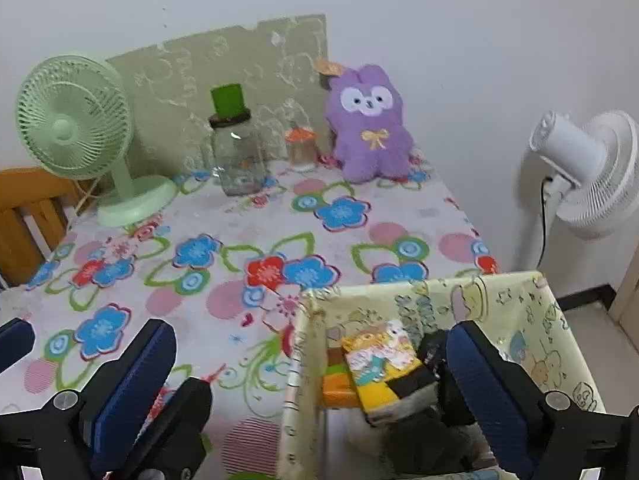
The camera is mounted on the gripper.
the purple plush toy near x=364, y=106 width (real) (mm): 120
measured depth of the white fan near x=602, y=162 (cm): 53.7
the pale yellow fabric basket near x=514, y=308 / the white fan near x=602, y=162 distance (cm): 52.8
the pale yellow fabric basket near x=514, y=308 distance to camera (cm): 26.3
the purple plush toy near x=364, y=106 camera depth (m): 0.590
